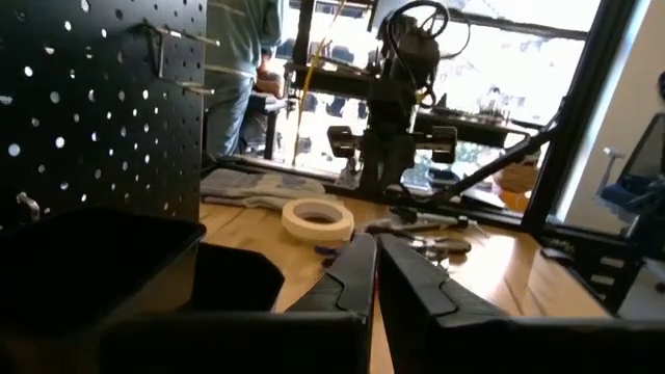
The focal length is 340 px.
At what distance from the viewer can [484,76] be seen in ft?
10.705

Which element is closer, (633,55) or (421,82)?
(421,82)

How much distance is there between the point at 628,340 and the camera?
3.4 cm

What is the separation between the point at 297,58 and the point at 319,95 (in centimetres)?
15.5

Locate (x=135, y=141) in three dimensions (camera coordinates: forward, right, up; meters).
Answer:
(0.258, -0.154, 0.038)

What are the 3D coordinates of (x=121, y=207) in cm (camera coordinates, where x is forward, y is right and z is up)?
(25.2, -16.2, -1.3)

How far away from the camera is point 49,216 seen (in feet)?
0.573

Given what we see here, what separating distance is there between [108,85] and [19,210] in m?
0.094

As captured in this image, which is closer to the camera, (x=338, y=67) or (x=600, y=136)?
(x=338, y=67)

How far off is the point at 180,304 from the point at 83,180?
11.0 centimetres

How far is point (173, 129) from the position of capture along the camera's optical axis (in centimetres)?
30.4

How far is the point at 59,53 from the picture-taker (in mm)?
183

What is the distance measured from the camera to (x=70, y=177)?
20.3 cm

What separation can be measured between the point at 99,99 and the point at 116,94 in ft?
0.054

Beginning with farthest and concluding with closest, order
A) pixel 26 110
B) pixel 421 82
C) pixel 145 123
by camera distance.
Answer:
pixel 421 82 → pixel 145 123 → pixel 26 110

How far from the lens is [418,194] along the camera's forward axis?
0.781 m

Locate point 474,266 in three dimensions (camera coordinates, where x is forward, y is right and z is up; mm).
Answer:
(547, 227, -124)

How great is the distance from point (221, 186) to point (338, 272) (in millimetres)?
634

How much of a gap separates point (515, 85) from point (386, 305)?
3750 millimetres

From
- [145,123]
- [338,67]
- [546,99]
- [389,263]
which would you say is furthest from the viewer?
[546,99]

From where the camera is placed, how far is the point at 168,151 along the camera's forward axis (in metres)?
0.305

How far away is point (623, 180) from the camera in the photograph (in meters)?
2.408

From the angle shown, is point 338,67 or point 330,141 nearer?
point 330,141
